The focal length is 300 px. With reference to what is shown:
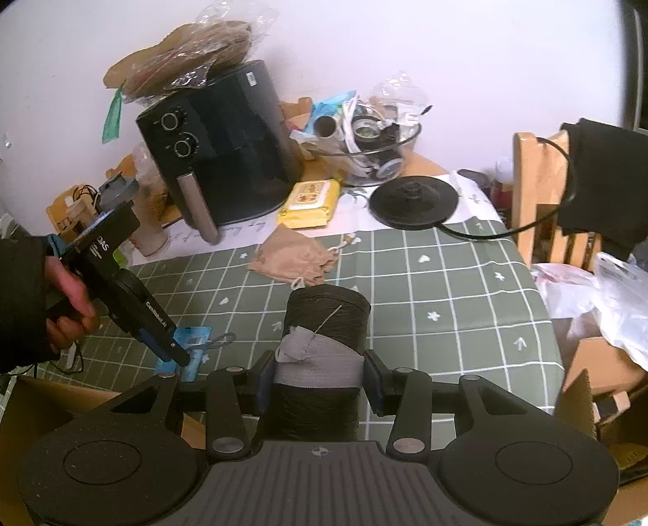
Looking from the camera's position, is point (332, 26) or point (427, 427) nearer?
point (427, 427)

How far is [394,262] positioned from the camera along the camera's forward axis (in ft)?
1.369

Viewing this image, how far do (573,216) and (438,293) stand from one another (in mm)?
274

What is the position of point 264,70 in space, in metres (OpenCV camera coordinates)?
(-0.112, -0.375, 0.508)

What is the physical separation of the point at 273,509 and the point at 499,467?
0.136 ft

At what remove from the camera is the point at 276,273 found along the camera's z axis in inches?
17.06

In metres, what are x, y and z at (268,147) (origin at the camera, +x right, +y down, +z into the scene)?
(-0.100, -0.210, 0.529)

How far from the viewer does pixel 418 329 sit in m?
0.330

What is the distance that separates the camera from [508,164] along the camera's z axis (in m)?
0.631

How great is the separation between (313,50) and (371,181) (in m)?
0.405

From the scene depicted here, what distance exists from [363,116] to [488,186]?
15.07 inches

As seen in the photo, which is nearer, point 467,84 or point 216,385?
point 216,385

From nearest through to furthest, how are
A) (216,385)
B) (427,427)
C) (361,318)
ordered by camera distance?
(427,427), (216,385), (361,318)

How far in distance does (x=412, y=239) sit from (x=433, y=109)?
471 mm

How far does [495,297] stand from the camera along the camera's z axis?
1.082ft

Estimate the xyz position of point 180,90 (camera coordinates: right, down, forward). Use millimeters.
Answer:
(-230, -286, 408)

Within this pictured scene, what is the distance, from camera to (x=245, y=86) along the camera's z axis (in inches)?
17.73

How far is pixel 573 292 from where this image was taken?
0.318m

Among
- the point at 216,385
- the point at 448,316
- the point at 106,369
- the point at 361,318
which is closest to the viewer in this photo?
the point at 216,385

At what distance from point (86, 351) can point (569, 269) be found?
868 mm

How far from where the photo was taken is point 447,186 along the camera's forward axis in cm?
49.5

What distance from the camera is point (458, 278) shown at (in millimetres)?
367
